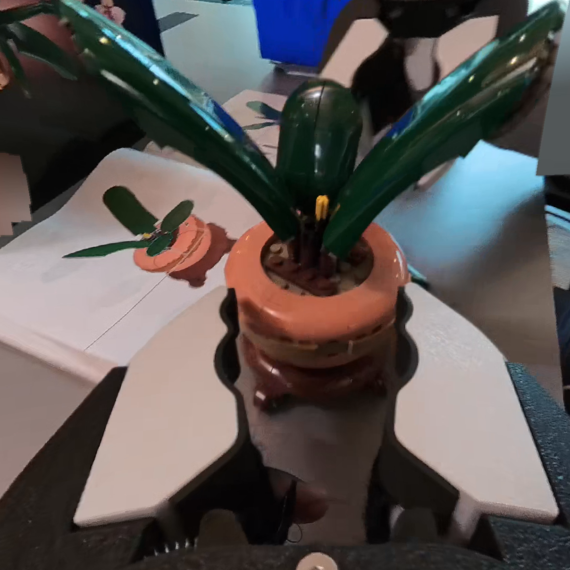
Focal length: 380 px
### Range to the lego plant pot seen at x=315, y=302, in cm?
Roughly 14.5 centimeters from the viewpoint.

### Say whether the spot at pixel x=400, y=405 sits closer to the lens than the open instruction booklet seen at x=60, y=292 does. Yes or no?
Yes

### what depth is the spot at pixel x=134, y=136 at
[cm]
Looks like 39.5 centimeters.

